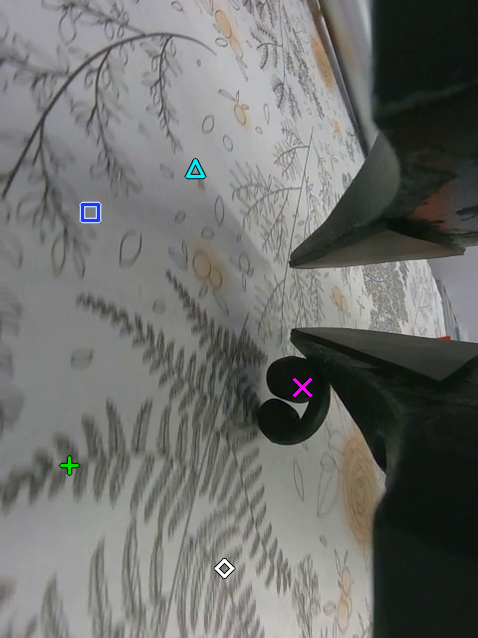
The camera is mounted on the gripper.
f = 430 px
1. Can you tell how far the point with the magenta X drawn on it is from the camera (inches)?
Roughly 5.1 inches.
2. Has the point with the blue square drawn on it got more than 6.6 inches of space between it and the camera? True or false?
false
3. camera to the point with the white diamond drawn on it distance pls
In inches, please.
4.1 inches or so.
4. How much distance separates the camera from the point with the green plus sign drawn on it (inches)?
It's 3.0 inches away.
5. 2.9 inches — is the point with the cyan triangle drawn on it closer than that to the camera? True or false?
false
